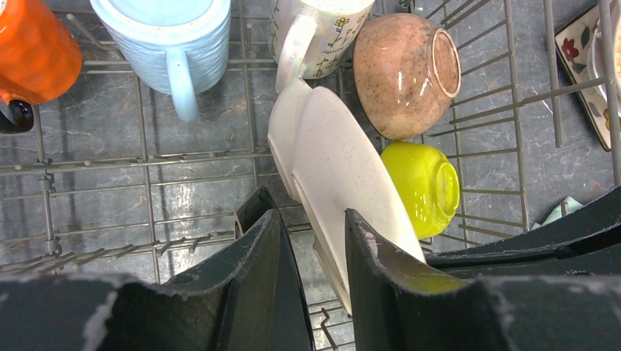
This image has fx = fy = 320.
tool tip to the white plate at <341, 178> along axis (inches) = 1.1
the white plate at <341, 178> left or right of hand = right
